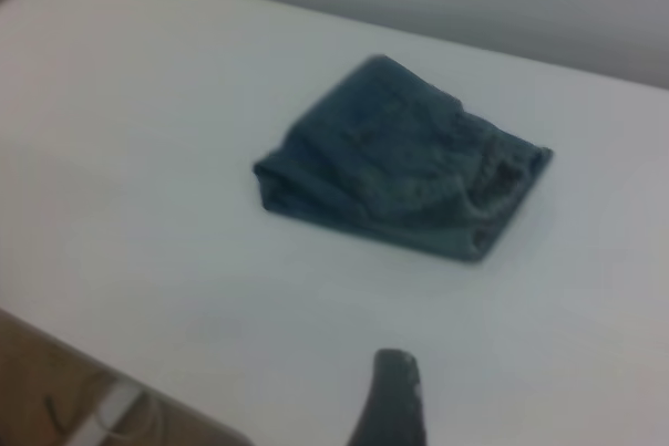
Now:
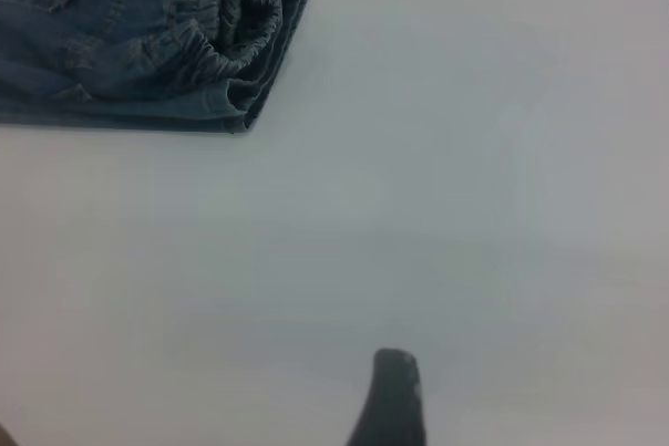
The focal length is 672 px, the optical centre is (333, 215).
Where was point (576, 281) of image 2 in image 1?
out of view
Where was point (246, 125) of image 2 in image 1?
[476, 259]
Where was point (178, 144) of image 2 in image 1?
[420, 262]
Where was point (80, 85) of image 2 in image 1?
[360, 205]
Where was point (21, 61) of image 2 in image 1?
[322, 176]
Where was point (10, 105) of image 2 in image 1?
[305, 206]
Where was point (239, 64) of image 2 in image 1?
[486, 215]
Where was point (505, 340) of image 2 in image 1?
out of view
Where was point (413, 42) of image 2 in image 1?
[638, 216]
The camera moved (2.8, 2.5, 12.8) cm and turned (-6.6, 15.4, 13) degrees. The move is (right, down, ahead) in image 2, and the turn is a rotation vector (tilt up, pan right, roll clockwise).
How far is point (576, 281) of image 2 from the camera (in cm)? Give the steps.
Match in image 1: out of view, so can't triangulate
Depth by eye ≈ 44.8 cm
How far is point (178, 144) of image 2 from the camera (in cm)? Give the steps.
Match in image 1: (420, 262)
Lens distortion: small
Corrected for the turn = (420, 262) rotated by (6.6, -15.4, -13) degrees = (239, 184)
Shift in x = 239 − 178 = 61 px
Pixels from centre = 239 − 333 = -94 px
Depth = (focal length × move right − pixels from centre × move ahead) / shift = (672 × 2.8 − (-94) × 12.8) / 61 = (1881.6 − (-1203.2)) / 61 = 3084.8 / 61 = 50.6 cm
